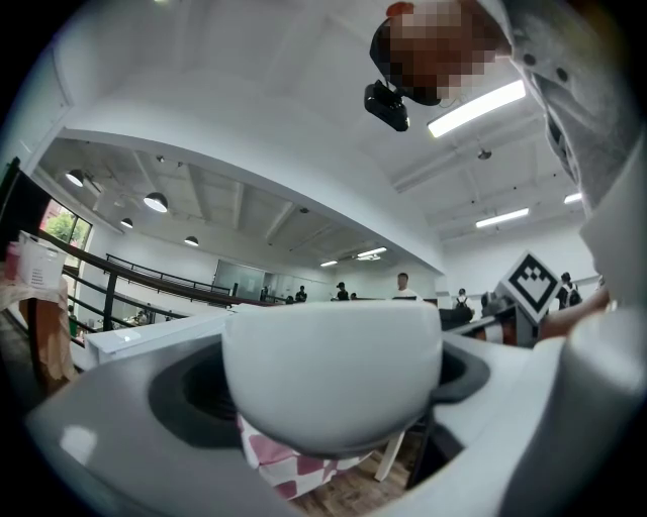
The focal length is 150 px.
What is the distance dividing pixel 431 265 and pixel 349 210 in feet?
9.21

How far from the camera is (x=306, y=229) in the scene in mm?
5370

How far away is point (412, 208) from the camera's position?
3.29 m

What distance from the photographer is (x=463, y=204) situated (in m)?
2.95

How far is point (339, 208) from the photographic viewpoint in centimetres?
191.4

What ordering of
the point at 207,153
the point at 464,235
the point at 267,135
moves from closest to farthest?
1. the point at 207,153
2. the point at 267,135
3. the point at 464,235

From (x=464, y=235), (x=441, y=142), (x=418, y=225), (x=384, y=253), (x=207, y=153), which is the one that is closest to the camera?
(x=207, y=153)

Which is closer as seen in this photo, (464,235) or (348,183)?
(348,183)

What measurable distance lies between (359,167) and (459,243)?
4161 mm

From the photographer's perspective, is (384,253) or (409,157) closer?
(409,157)

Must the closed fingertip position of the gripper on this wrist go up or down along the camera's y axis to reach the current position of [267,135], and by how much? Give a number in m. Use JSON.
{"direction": "up", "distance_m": 1.543}

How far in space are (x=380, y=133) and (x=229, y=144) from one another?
7.572ft

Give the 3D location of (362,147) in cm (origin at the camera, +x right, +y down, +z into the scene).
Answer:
(68.4, -203.0, 242.8)

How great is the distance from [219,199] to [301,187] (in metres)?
4.14

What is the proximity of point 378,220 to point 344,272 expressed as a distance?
4461mm

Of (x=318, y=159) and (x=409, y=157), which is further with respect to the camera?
(x=409, y=157)

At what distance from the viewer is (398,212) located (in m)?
2.83

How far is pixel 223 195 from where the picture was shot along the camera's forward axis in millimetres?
4004

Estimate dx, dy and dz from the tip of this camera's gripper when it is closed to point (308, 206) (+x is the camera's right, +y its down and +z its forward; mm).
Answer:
(-214, -692, 1735)

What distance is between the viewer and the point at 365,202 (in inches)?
88.95

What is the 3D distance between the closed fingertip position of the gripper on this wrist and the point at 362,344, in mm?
55

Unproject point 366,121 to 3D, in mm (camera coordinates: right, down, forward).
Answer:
(664, -2203, 1942)

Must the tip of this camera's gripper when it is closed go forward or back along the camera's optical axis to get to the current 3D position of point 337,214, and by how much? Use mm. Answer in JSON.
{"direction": "forward", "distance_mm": 1845}

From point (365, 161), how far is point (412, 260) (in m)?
2.32

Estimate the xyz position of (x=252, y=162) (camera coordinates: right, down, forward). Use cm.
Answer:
(-76.8, -100.6, 136.3)

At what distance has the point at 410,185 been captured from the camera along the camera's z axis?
106.77 inches

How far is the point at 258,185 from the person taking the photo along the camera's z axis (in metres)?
1.53
